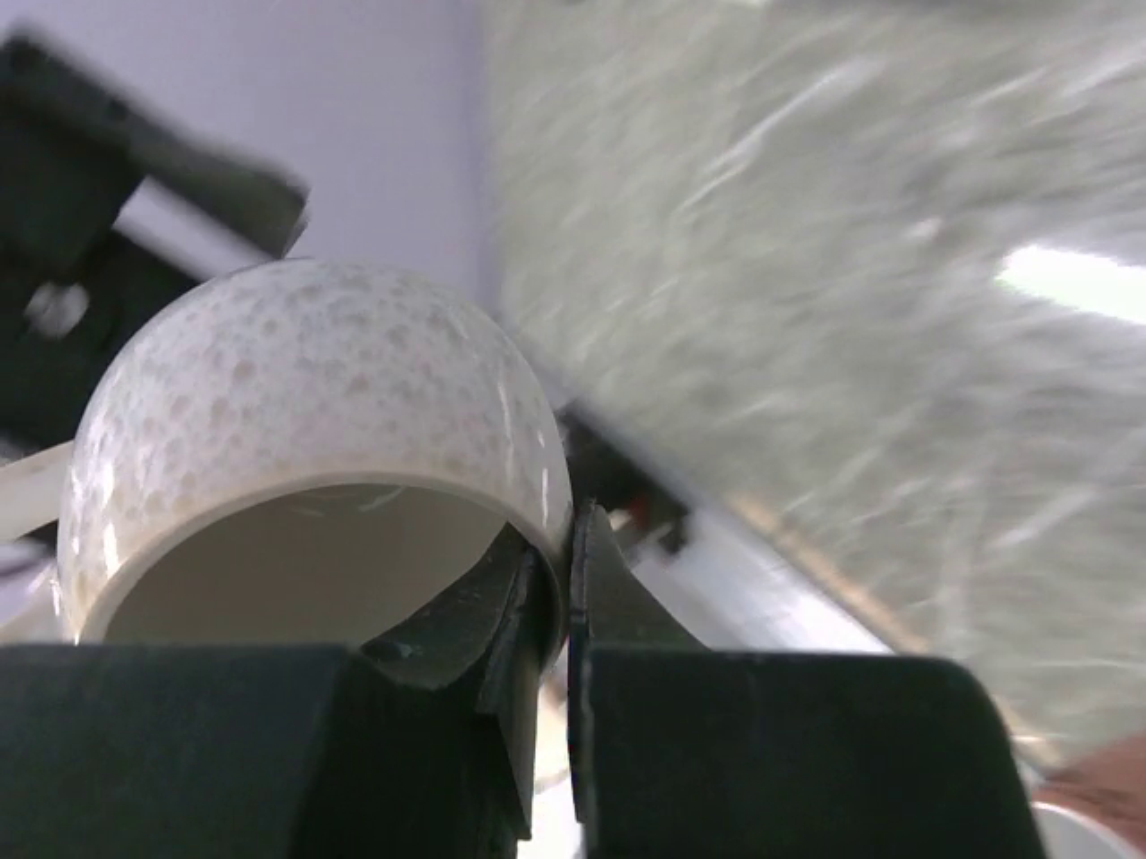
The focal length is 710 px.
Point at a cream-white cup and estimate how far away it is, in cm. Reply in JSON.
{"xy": [312, 442], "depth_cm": 9.9}
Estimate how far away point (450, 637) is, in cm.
7.6
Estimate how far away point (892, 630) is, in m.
0.43
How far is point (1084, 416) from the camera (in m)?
0.30
